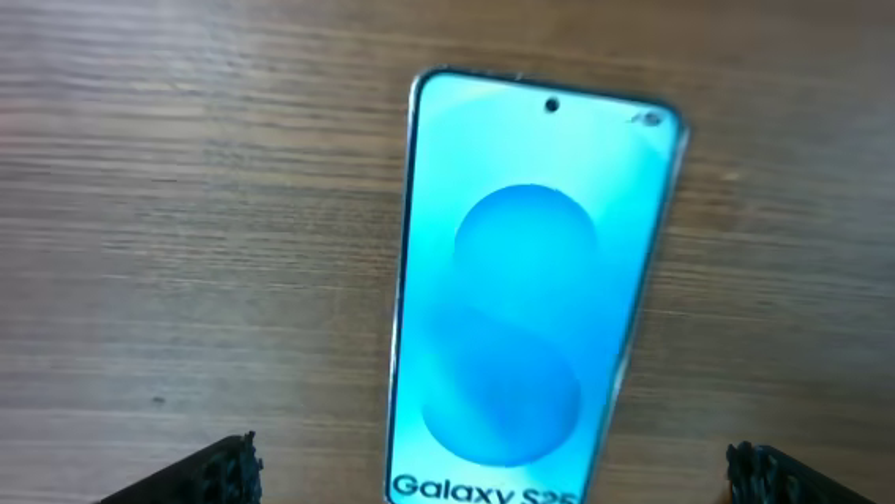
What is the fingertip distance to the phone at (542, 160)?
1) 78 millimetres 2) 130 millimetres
1) 78 millimetres
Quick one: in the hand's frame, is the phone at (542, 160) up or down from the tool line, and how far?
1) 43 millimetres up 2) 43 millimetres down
1) 43 millimetres up
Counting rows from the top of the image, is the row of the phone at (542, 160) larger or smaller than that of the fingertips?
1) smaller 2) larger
1) smaller
